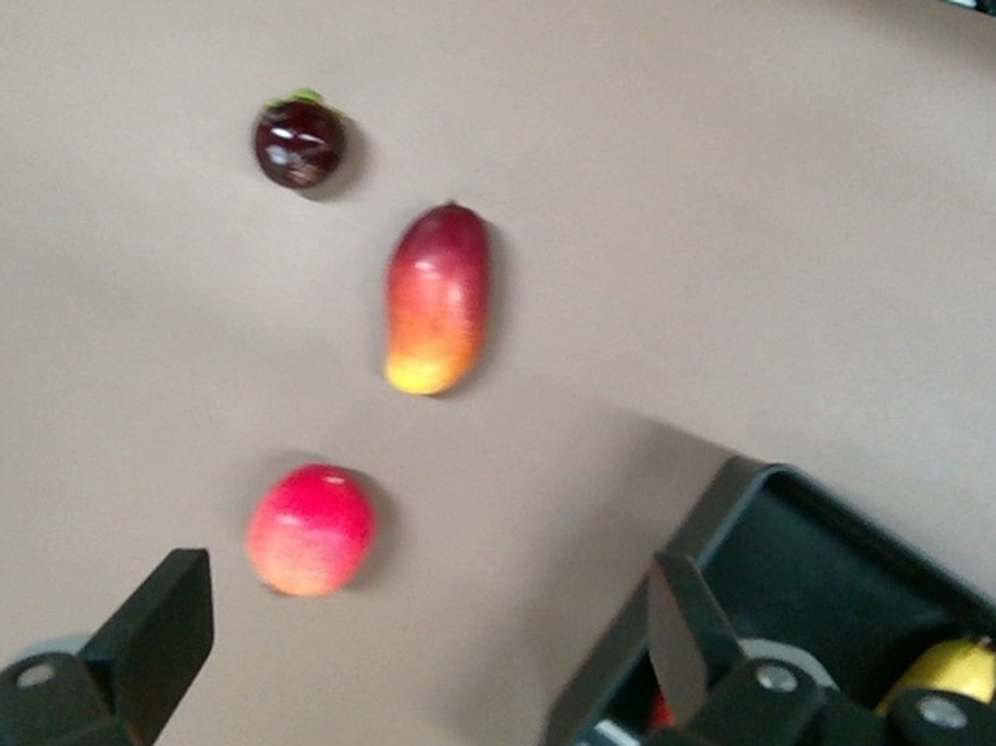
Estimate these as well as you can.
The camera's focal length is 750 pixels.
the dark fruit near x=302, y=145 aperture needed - 2.3 inches
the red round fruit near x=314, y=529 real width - 3.0 inches
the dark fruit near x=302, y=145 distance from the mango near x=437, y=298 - 5.3 inches
